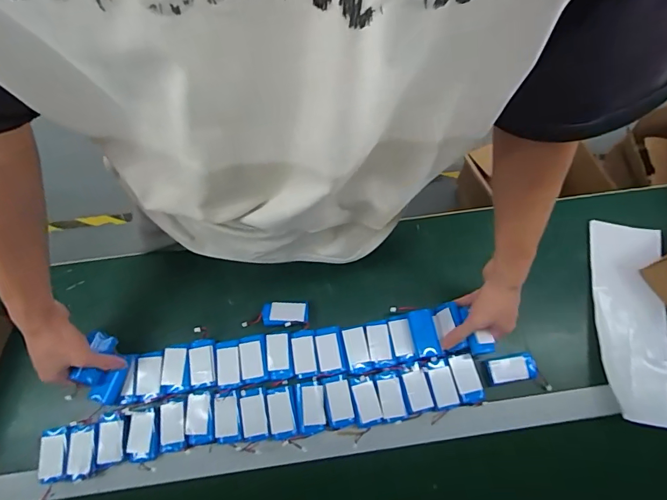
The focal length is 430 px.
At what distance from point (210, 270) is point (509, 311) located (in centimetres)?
44.2

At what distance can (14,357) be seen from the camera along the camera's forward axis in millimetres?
624

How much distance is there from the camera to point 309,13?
0.219 metres

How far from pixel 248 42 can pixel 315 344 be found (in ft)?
1.504

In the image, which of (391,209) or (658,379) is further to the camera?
(658,379)

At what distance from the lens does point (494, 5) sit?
0.247 meters

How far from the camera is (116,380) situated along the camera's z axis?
58.3cm

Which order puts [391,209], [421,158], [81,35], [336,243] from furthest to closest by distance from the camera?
[336,243]
[391,209]
[421,158]
[81,35]

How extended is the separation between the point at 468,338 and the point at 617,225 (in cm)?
33.5

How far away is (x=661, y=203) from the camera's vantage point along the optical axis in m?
0.711

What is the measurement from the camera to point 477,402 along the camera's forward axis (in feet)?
1.938

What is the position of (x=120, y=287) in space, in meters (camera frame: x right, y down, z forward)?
(-0.335, 0.059, 0.668)

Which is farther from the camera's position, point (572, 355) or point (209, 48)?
point (572, 355)

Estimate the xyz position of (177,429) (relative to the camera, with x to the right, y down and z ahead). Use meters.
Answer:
(-0.210, 0.242, 0.574)

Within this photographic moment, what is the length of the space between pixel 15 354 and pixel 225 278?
0.320 m

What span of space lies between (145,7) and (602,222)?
71.8 centimetres

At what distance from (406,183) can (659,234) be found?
529 millimetres

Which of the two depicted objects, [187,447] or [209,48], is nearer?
[209,48]

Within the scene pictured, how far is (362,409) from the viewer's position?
0.580 metres

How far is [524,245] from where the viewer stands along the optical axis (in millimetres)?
479

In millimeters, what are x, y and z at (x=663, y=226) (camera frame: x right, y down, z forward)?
(532, -38, 686)

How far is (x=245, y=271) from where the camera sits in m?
0.671

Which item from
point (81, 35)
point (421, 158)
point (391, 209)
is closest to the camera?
point (81, 35)
